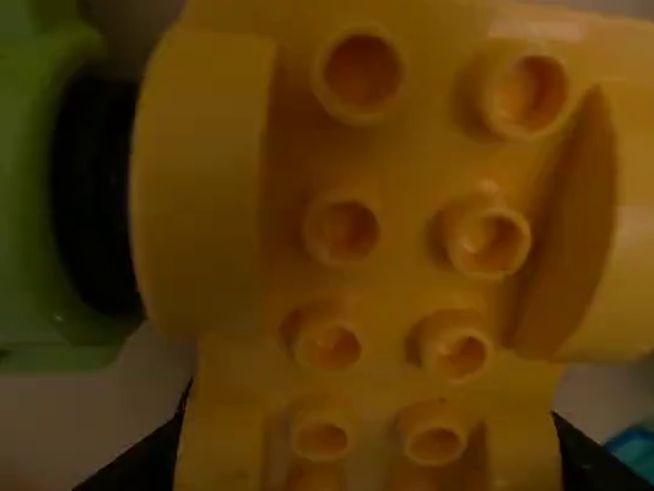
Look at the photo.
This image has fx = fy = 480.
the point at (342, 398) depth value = 6.7 cm.
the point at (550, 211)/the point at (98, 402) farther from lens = The point at (98, 402).
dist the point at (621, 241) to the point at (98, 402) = 10.4 cm.
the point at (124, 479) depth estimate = 6.6 cm.
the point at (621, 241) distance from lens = 4.6 cm.
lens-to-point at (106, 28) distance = 6.8 cm.
